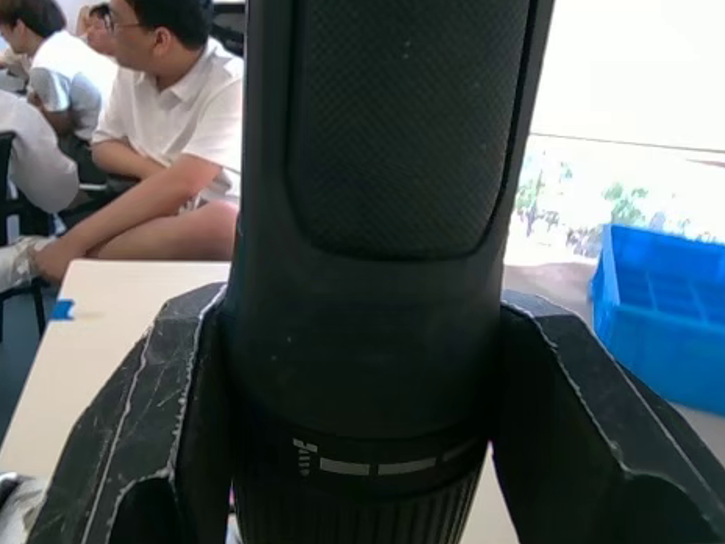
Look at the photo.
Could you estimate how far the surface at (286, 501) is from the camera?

8.4 cm.

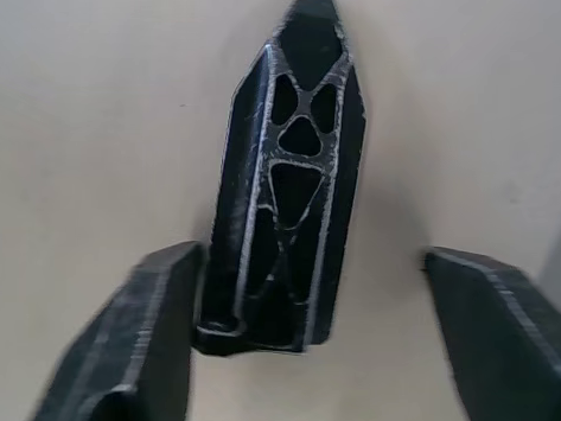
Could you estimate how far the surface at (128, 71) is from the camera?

9.6 cm.

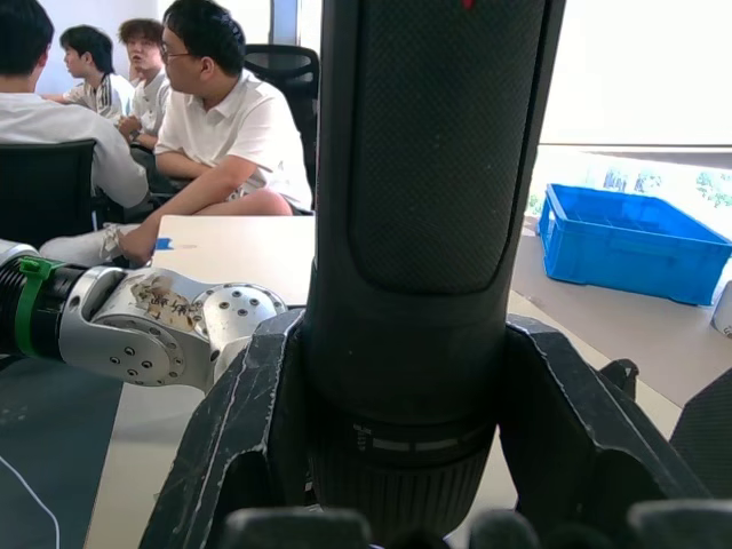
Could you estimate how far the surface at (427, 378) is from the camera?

7.2 cm.

